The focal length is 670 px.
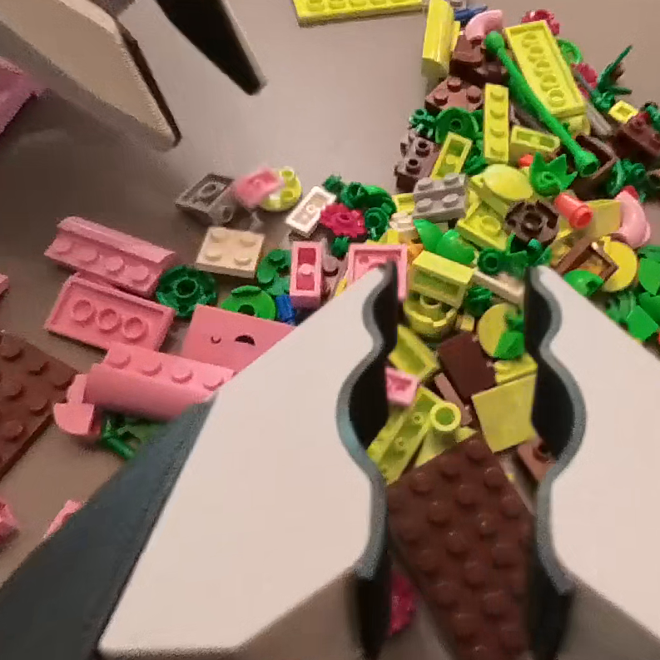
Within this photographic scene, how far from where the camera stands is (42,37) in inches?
6.05

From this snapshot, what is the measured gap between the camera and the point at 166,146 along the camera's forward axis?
6.60 inches

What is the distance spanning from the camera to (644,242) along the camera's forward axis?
0.646ft

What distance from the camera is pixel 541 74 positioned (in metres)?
0.224

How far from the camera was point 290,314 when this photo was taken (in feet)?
0.634

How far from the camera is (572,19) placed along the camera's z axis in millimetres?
252

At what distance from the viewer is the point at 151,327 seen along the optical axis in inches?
7.66

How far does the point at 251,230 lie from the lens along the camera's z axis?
21.4 centimetres
